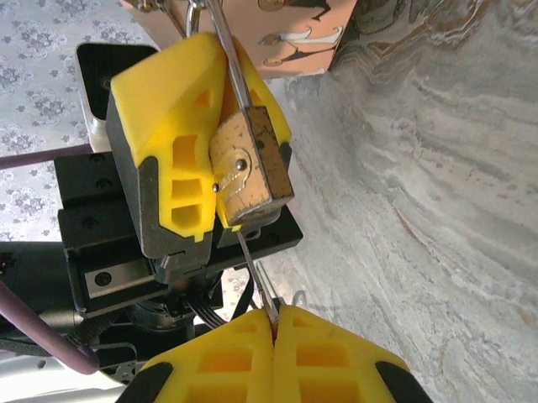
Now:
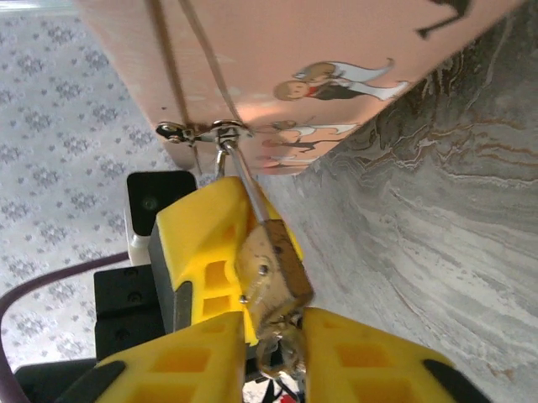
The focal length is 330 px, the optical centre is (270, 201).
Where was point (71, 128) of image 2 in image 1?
[29, 17]
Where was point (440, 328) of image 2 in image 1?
[453, 261]
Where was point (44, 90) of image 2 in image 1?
out of view
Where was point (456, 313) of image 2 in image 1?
[483, 243]
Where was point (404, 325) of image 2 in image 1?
[403, 256]
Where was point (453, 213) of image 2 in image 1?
[515, 101]
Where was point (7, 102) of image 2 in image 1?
out of view
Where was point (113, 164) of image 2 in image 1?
hidden
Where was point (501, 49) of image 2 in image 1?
out of view
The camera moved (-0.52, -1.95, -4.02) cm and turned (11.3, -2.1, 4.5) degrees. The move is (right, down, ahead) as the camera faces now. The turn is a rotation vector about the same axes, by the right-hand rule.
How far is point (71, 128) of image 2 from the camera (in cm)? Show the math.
Match in image 1: (29, 17)
Lens distortion: small
With the camera's turn undone = (29, 17) rotated by (-11.3, 2.1, -4.5) degrees = (55, 114)
Parallax in x = 55 − 71 = -16 px
Pixels from centre = 55 − 270 = -215 px
Depth = (focal length × move right − pixels from centre × move ahead) / parallax = (330 × (-0.52) − (-215) × (-4.02)) / (-16) = (-171.6 − 864.3) / (-16) = -1035.9 / (-16) = 64.7 cm
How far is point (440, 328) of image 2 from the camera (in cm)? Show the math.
Match in image 1: (453, 261)
Lens distortion: small
With the camera's turn undone = (453, 261) rotated by (-11.3, 2.1, -4.5) degrees = (487, 317)
Parallax in x = 487 − 440 = 47 px
Pixels from centre = 487 − 270 = 217 px
Depth = (focal length × move right − pixels from centre × move ahead) / parallax = (330 × (-0.52) − 217 × (-4.02)) / 47 = (-171.6 − (-872.34)) / 47 = 700.74 / 47 = 14.9 cm
